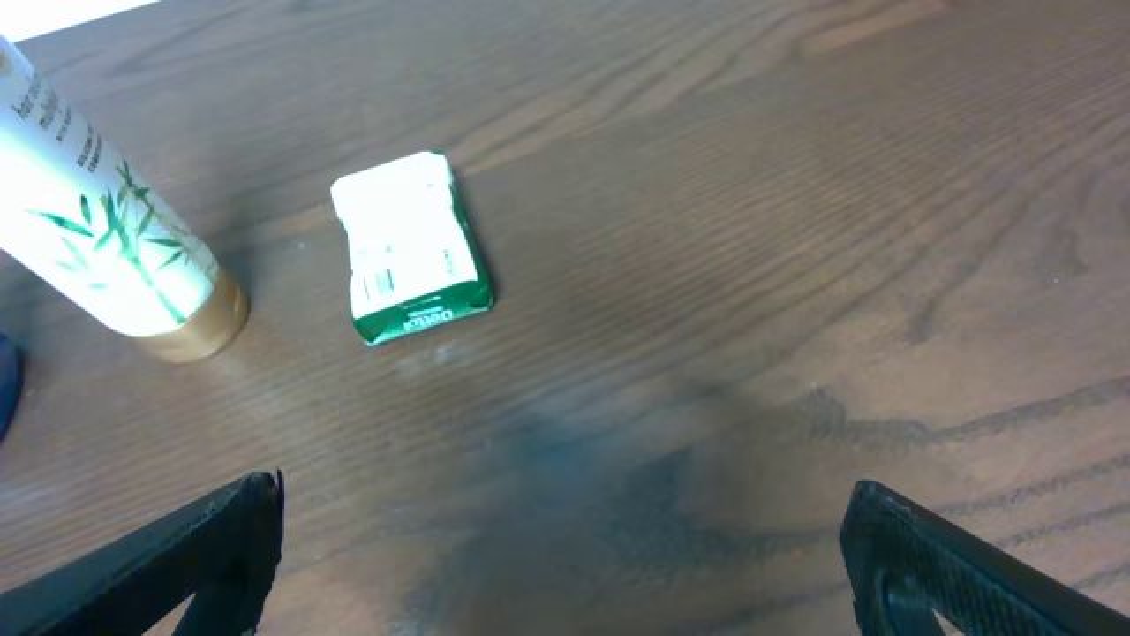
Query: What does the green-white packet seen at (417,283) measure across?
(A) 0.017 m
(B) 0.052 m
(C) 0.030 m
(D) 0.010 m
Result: (B) 0.052 m
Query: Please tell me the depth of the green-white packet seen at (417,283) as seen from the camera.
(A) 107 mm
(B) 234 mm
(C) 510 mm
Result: (B) 234 mm
